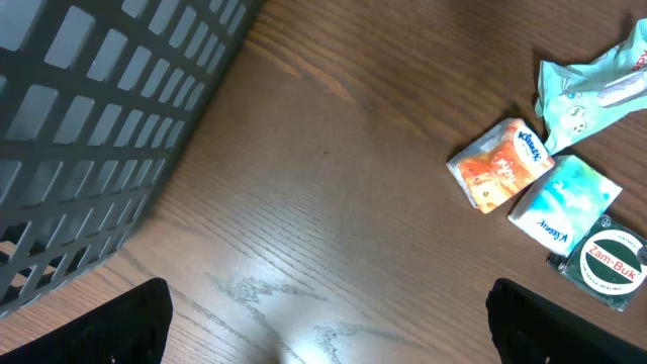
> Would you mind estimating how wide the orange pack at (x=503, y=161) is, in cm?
Best guess: 7.5 cm.
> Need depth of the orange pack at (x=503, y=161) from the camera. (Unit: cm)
It's 27.4 cm away.
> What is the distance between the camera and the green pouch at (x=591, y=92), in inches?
10.4 in.
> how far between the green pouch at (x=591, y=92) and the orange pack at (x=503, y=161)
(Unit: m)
approx 0.087 m
